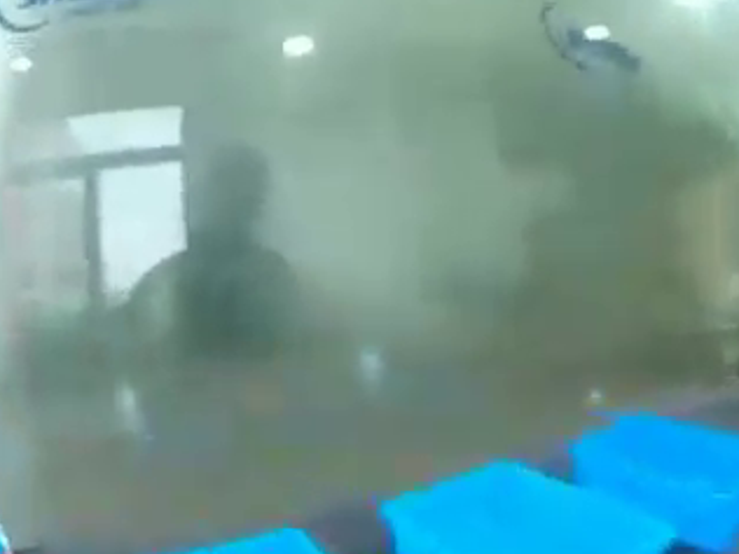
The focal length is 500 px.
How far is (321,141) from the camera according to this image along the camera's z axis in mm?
455

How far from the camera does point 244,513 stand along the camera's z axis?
41.7 centimetres

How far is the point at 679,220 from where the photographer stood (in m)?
0.658

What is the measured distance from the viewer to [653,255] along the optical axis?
63.1cm

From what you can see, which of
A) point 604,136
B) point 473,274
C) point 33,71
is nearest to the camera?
point 33,71

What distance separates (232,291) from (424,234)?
19.4cm

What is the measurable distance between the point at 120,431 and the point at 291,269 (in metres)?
0.210

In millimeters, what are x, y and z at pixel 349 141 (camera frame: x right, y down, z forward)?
(-20, -130, 465)

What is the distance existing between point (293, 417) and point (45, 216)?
29.2 cm

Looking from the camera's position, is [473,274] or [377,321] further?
[473,274]

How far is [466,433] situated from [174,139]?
1.368 ft

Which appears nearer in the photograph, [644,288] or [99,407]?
[99,407]

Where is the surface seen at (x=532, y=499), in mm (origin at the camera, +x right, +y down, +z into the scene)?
(115, 155, 313)

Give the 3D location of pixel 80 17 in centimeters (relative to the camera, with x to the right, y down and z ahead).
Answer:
(-27.3, -25.6, 36.4)

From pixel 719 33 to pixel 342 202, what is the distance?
0.908 metres

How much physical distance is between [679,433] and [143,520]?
0.508 meters

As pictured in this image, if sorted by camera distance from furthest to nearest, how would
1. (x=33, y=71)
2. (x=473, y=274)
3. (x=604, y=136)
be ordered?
(x=604, y=136) → (x=473, y=274) → (x=33, y=71)

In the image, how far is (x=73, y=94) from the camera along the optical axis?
367mm

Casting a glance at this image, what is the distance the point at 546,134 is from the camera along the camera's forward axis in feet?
1.829

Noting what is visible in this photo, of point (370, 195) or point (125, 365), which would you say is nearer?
point (125, 365)

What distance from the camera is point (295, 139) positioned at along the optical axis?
1.462 feet

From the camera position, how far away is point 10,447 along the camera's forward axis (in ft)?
1.106

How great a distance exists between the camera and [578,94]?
0.582m
